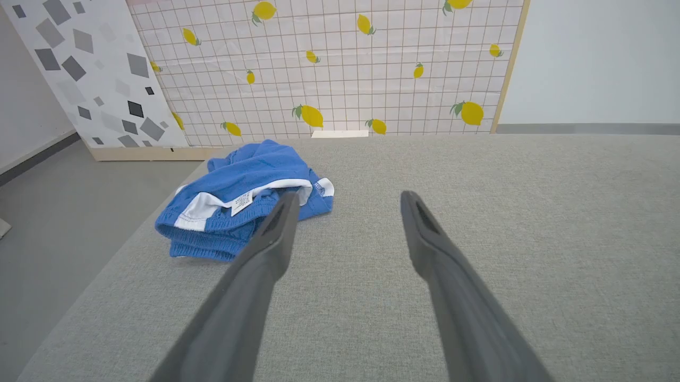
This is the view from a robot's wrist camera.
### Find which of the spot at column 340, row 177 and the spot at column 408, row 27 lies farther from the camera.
spot at column 408, row 27

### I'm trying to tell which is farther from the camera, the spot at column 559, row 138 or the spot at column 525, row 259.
spot at column 559, row 138

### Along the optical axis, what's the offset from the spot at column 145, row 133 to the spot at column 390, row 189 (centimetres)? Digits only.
-77.3

